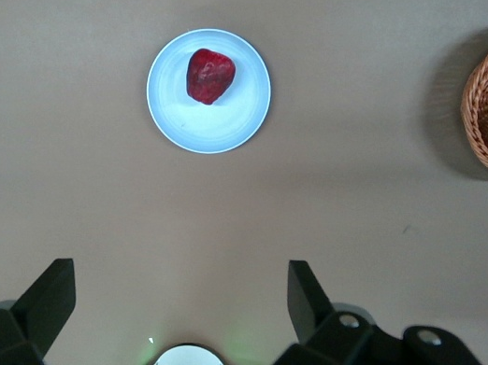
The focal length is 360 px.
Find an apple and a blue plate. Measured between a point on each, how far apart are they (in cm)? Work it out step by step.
Apple: pixel (208, 76), depth ≈ 53.2 cm
Blue plate: pixel (210, 123), depth ≈ 61.0 cm
Difference in the image plane ≈ 6.6 cm
Depth difference = 61.0 − 53.2 = 7.8 cm
Total distance = √(difference in the image plane² + depth difference²) = √(6.6² + 7.8²) = 10.2 cm
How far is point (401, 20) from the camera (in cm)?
56.4
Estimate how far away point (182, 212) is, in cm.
65.2
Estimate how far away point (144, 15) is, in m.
0.59
